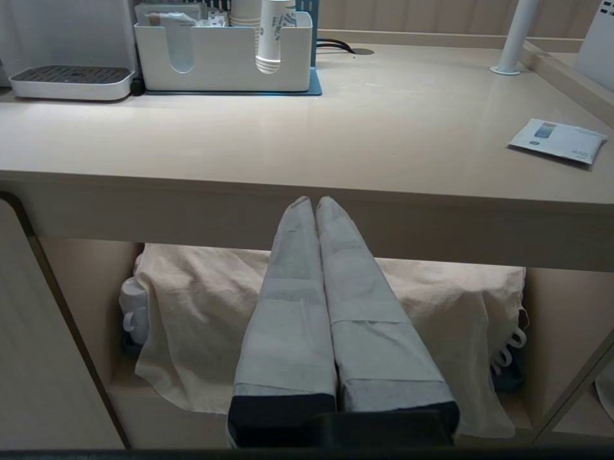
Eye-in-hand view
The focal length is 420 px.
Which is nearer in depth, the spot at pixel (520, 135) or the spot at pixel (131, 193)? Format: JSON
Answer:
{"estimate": "spot at pixel (131, 193)"}
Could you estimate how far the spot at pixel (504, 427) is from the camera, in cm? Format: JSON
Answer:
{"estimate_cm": 78.5}
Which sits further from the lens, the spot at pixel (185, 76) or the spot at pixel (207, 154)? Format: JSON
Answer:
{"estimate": "spot at pixel (185, 76)"}
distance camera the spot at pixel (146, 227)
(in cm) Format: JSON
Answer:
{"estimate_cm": 51.4}
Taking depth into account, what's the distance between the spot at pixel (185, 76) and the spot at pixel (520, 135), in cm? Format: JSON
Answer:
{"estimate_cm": 52.4}
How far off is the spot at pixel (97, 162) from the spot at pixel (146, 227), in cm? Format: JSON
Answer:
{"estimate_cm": 9.8}
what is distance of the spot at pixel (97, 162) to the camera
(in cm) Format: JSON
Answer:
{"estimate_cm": 49.1}
